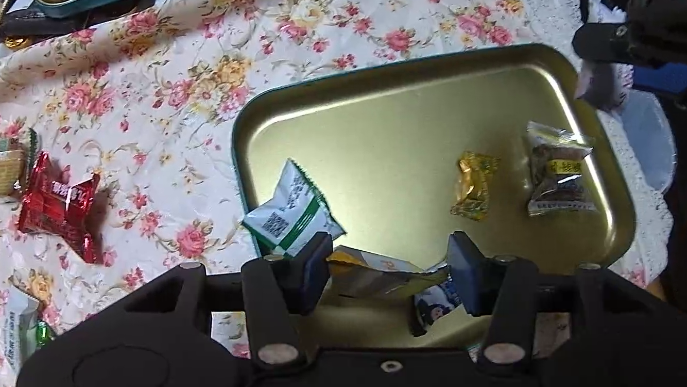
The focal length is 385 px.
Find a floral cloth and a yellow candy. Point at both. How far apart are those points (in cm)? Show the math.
Floral cloth: pixel (297, 21), depth ≈ 31.4 cm
Yellow candy: pixel (473, 189), depth ≈ 29.3 cm
Offset in the image plane ≈ 20.4 cm
Depth offset = 31.4 - 29.3 = 2.1 cm
Straight-line distance = √(offset in the image plane² + depth offset²) = √(20.4² + 2.1²) = 20.5 cm
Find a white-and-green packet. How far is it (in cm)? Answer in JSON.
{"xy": [292, 212], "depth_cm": 22.4}
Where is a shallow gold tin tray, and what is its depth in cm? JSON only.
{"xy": [390, 104], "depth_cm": 30.5}
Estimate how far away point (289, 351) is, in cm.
6.0
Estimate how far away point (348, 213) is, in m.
0.267
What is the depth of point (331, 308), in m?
0.240
